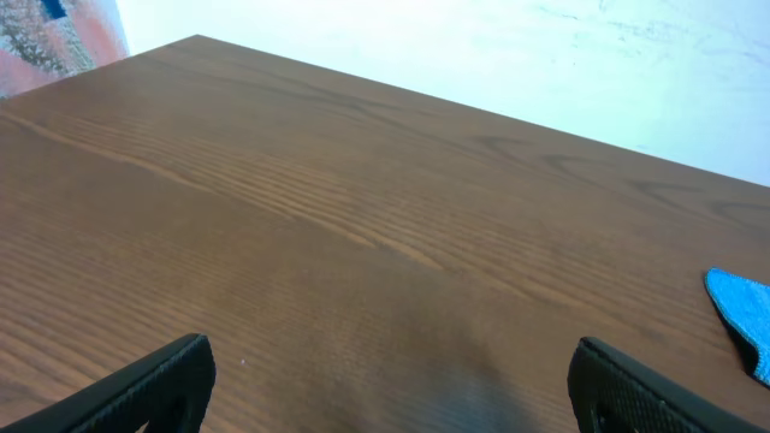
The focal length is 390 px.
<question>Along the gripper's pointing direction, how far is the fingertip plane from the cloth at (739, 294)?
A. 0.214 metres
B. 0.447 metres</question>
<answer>A. 0.214 metres</answer>
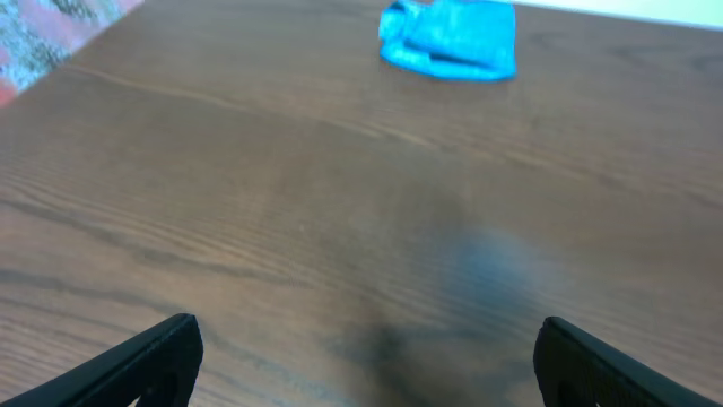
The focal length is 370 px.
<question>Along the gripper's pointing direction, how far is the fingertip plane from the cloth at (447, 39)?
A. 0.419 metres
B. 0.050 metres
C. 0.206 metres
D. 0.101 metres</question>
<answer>A. 0.419 metres</answer>
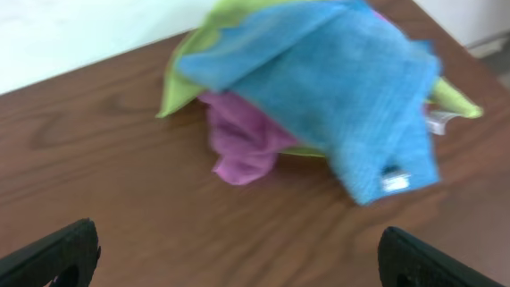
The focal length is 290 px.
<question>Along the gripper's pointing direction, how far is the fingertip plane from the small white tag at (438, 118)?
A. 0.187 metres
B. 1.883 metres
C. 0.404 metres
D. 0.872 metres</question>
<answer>A. 0.187 metres</answer>
